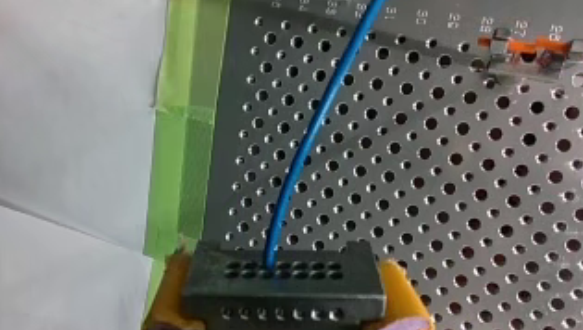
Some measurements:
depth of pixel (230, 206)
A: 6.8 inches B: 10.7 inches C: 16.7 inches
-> C
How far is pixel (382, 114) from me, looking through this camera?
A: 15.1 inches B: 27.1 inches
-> A
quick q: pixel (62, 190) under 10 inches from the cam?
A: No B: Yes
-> A
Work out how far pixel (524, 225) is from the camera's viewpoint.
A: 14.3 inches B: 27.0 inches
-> A
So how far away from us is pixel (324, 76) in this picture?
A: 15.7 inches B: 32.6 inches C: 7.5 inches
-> A
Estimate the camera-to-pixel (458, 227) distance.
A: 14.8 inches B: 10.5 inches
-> A
